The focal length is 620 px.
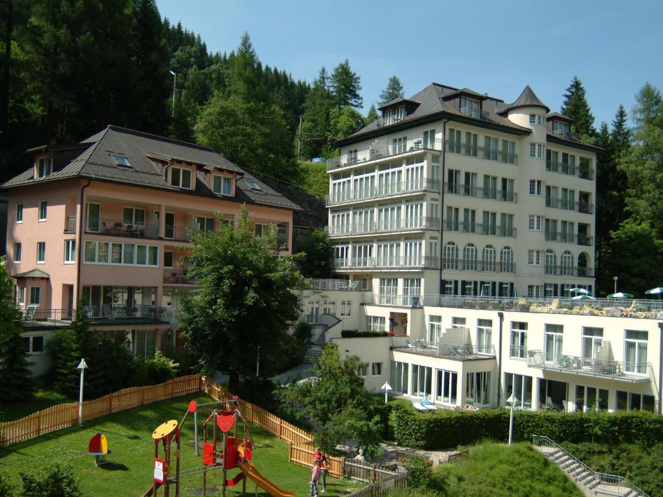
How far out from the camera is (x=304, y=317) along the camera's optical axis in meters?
43.1

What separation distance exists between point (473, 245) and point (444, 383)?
14290 millimetres

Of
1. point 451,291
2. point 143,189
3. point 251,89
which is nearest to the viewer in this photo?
point 143,189

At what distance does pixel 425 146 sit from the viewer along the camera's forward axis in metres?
45.4

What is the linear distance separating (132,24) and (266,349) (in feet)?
121

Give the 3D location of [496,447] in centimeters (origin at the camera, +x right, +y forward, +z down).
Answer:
(722, 2708, 872)

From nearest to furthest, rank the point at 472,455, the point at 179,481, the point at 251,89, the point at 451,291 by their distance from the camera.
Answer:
the point at 179,481, the point at 472,455, the point at 451,291, the point at 251,89

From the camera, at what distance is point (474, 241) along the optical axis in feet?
150

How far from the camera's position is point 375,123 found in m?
52.9

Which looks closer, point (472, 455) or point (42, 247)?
point (472, 455)

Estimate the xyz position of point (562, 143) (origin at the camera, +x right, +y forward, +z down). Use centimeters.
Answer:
(1885, 5033, -860)

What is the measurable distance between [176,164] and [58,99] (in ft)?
47.3

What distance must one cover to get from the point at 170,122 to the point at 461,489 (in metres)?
42.5

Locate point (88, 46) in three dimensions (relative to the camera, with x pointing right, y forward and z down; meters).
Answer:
(-18.46, 46.91, -15.34)

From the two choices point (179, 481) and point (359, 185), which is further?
point (359, 185)

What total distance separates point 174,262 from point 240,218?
9.80m

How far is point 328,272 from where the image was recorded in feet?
169

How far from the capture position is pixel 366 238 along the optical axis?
1947 inches

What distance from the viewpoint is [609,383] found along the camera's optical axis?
97.4 ft

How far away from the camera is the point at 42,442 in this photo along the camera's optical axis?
70.0ft

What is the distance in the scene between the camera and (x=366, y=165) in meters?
50.2

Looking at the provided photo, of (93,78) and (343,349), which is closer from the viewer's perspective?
(343,349)

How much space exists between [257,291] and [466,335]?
14.7 metres
